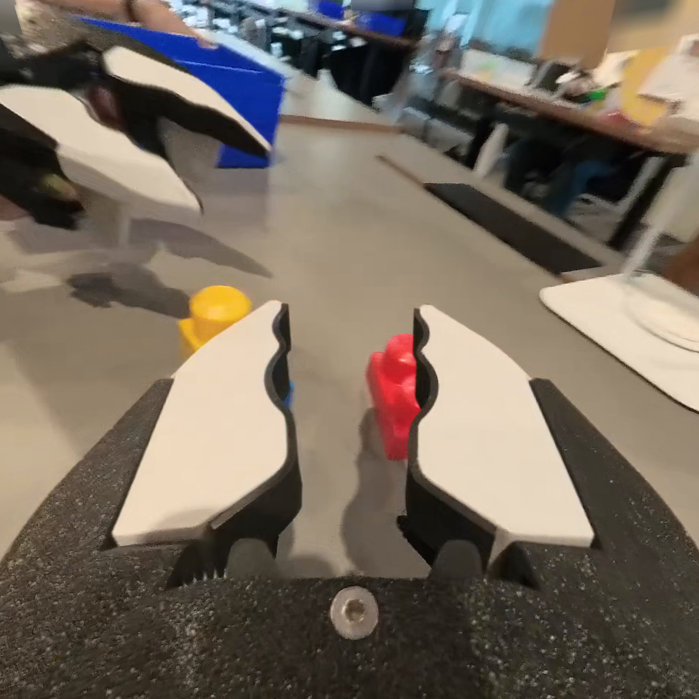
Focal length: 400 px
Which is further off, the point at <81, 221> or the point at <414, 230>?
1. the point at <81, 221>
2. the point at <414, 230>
2.
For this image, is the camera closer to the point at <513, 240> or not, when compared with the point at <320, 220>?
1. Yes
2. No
2.
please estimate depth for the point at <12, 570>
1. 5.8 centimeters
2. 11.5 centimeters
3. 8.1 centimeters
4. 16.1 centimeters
1.
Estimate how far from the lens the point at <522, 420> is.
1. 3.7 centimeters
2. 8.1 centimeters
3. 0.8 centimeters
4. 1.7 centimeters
2.
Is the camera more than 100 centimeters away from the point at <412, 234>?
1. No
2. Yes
1.
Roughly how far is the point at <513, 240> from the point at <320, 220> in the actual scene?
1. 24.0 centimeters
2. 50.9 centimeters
1.
